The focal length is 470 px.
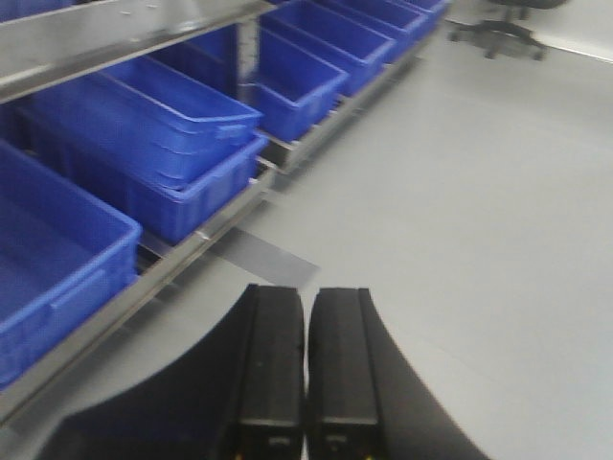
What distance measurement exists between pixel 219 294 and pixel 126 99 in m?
0.624

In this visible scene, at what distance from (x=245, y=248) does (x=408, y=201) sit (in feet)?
2.306

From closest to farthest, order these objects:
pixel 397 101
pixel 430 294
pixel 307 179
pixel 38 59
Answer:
pixel 38 59 → pixel 430 294 → pixel 307 179 → pixel 397 101

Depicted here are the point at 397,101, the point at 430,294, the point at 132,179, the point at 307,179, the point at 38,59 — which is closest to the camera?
the point at 38,59

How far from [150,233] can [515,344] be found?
106.9cm

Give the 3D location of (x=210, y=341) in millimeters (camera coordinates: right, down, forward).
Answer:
(-17, 26, 94)

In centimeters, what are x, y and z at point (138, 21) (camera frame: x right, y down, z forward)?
(-24.5, -29.2, 74.3)

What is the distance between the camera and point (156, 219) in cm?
105.4

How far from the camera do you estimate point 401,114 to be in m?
2.349

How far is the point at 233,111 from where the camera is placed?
1.134 meters

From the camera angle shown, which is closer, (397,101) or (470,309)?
(470,309)

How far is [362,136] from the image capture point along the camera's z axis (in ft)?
6.999

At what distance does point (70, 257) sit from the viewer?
1.045 metres

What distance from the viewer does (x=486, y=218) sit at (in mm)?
1812

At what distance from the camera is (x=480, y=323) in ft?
4.670

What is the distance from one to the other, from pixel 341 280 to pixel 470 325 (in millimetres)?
402

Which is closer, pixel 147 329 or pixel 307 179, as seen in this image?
pixel 147 329

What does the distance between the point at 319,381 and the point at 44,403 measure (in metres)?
1.163

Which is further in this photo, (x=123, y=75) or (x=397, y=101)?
(x=397, y=101)

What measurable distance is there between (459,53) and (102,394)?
2953 millimetres

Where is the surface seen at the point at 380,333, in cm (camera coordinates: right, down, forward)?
(1.8, 2.7, 10.1)

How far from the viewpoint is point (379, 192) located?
6.049 feet

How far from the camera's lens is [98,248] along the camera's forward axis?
3.337 feet
